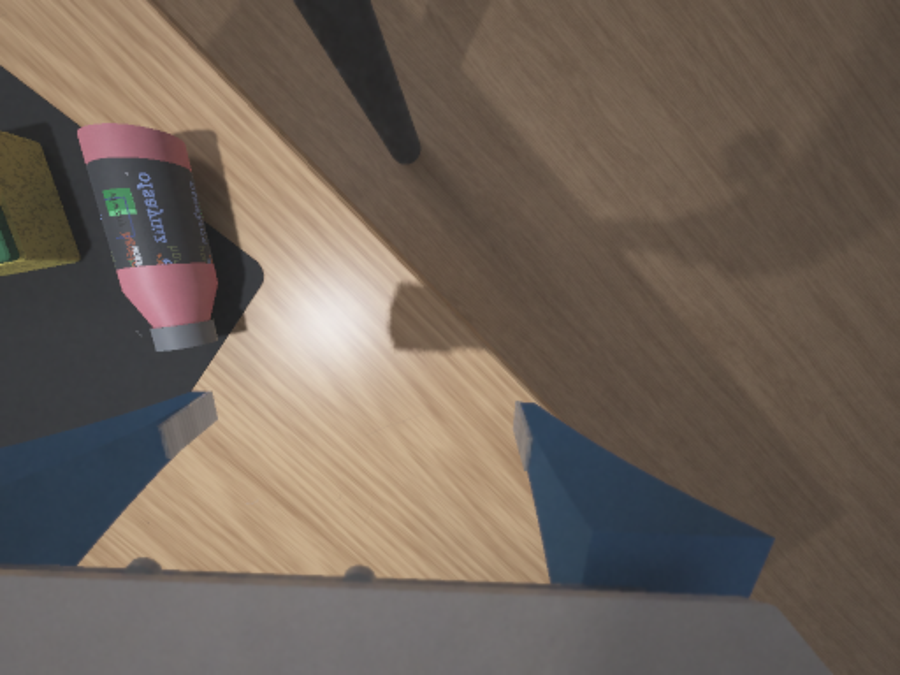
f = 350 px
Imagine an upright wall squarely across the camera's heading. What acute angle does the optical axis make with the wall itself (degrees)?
11°
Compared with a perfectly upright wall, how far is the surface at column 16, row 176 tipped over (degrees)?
0°
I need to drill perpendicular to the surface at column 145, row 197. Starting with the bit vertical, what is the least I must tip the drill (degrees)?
35°
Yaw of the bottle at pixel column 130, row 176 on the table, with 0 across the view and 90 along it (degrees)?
84°
